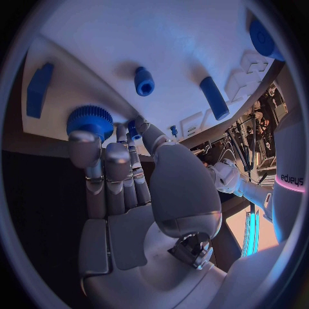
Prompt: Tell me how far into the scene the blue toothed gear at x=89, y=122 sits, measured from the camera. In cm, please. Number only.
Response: 8.0

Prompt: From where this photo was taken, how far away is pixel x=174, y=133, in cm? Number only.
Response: 19.8

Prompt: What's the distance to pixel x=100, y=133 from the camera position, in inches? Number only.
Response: 3.7

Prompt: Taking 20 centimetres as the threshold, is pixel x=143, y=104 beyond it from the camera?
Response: no

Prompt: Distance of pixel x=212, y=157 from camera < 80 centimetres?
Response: no

